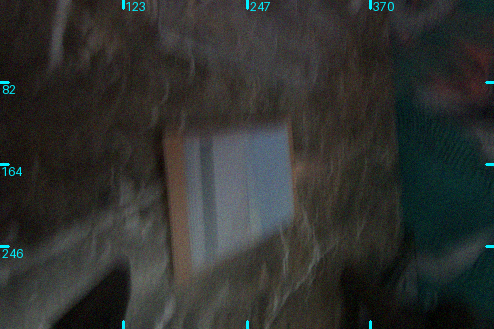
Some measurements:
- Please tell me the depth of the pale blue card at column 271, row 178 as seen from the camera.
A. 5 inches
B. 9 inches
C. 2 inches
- B
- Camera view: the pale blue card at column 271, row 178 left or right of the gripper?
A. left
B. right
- B
